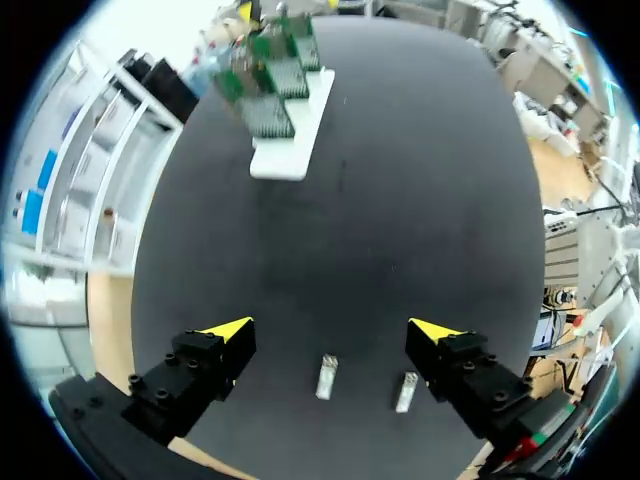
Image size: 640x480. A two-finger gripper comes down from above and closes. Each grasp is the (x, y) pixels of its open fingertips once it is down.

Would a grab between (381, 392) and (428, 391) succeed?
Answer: Yes

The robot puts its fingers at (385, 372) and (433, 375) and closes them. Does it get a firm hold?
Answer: No

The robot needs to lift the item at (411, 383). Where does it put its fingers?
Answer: [[390, 392], [420, 392]]

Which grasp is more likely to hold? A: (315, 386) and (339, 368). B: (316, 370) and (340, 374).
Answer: B

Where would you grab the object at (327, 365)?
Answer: [[310, 373], [343, 381]]

